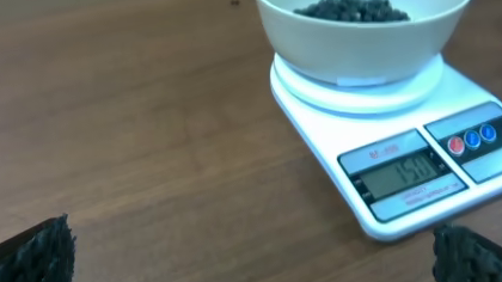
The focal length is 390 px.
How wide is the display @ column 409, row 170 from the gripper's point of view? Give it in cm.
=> Best guess: 2.0 cm.
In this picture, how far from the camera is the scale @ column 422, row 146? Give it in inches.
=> Around 10.7 in.
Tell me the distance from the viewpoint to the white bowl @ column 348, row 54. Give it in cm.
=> Maybe 26.2 cm.
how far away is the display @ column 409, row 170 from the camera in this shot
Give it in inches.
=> Roughly 10.2 in.
